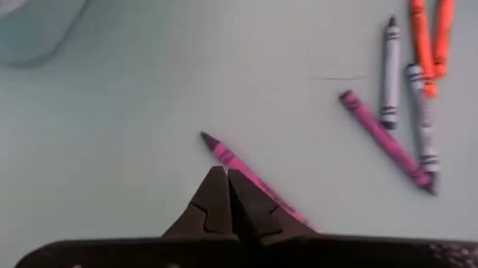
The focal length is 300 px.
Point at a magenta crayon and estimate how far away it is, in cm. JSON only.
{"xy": [349, 99], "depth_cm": 19.1}
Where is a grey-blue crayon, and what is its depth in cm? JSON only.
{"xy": [389, 117], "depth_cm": 19.3}
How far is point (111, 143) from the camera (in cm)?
16.5
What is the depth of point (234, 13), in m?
0.198
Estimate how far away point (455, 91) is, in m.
0.213
